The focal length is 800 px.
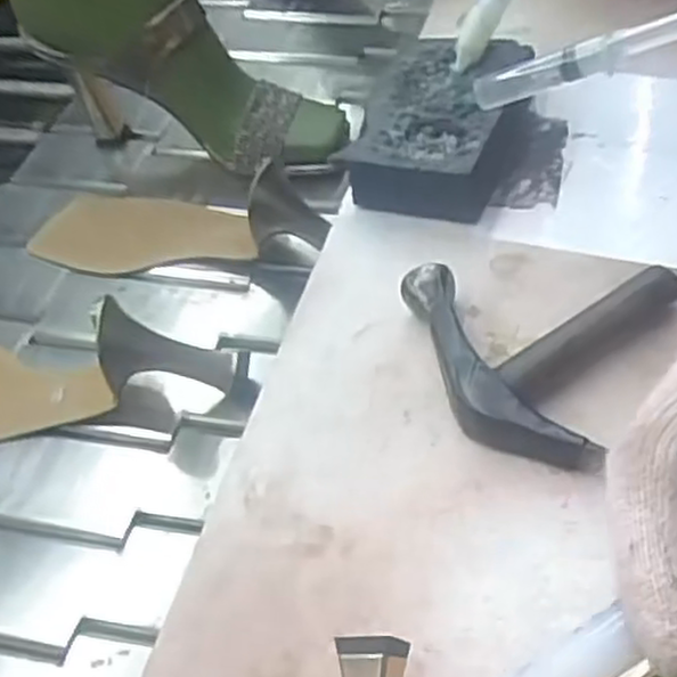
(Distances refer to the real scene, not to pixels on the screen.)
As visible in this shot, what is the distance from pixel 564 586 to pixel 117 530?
0.253 m

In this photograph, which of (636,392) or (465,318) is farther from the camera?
(465,318)

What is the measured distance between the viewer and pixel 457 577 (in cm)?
32.6

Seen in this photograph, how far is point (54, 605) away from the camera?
1.406 feet

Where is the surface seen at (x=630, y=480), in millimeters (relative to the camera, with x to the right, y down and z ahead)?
(67, 32, 174)

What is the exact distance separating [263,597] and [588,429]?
166 millimetres

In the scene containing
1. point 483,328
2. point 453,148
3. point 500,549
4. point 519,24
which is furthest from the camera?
point 519,24

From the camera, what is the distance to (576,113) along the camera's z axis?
521 millimetres

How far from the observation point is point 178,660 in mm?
324

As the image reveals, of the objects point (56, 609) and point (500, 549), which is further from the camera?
point (56, 609)

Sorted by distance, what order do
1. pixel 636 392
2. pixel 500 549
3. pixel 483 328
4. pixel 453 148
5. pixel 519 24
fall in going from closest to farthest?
pixel 500 549 → pixel 636 392 → pixel 483 328 → pixel 453 148 → pixel 519 24

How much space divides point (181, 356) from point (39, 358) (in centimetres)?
11.6

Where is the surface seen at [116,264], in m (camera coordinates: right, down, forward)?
(-0.142, -0.043, 0.597)

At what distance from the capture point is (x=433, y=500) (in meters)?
0.356

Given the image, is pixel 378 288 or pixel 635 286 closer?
pixel 635 286

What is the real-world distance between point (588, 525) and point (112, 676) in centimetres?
23.8

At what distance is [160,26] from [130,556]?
34.7 centimetres

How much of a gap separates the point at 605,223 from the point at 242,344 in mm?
233

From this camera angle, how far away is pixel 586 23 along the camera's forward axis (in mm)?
605

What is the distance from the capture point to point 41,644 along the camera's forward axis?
41.4 cm

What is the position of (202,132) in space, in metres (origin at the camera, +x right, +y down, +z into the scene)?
(-0.089, -0.139, 0.640)

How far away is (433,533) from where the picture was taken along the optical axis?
34.3 centimetres

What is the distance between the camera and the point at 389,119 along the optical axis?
1.636 feet
